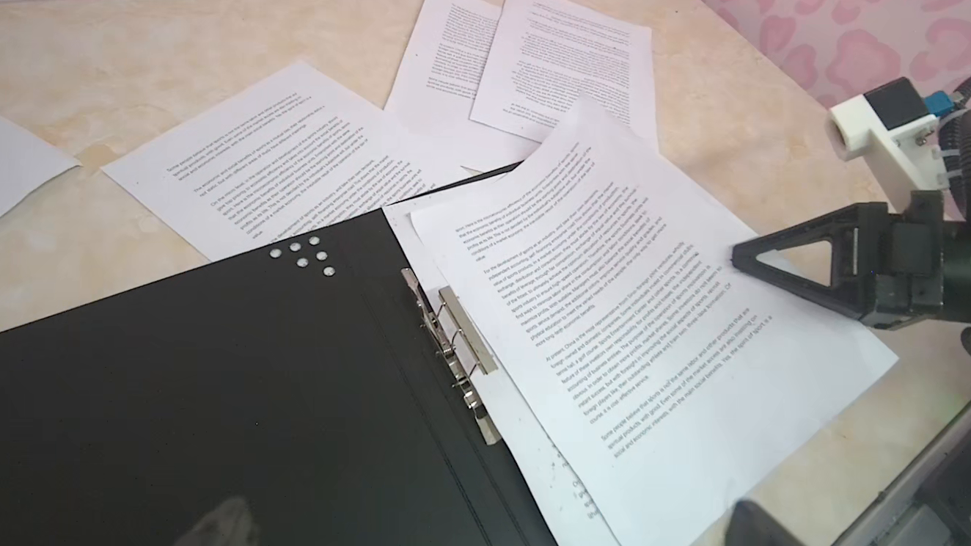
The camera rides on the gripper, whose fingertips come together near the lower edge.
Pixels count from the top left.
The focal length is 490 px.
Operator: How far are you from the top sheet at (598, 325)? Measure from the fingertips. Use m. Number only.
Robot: 0.313
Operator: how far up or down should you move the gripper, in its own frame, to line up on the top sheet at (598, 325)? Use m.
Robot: down by 0.142
